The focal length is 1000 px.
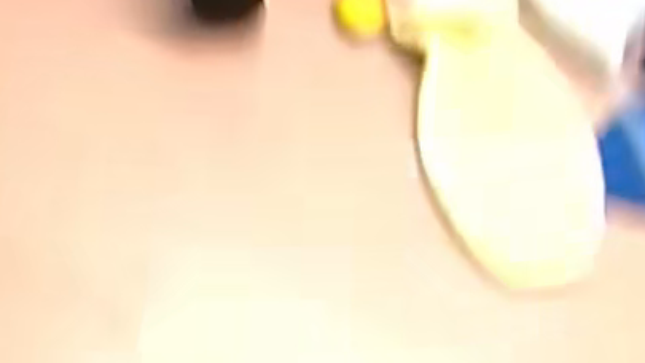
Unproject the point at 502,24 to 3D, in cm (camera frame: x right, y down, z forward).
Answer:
(8.4, -7.4, 48.0)

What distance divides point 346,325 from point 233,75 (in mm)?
140

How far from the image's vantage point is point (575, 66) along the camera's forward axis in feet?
1.579

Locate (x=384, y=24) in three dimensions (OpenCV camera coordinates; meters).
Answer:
(0.030, -0.076, 0.491)

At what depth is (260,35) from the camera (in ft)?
1.624

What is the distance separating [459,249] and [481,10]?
128 mm

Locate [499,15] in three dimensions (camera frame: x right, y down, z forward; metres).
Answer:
(0.083, -0.079, 0.484)

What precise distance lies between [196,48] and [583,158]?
187mm

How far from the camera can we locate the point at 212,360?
380mm

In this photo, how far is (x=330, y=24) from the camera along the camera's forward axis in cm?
50.0

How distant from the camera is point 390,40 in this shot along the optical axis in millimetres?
490

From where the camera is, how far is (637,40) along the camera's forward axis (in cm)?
50.0

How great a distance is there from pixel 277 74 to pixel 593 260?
0.553 ft

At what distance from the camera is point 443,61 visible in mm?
469

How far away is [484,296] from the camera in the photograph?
410 millimetres

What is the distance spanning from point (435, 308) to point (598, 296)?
2.48 inches

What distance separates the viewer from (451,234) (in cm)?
42.6

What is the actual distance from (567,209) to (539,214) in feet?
0.039
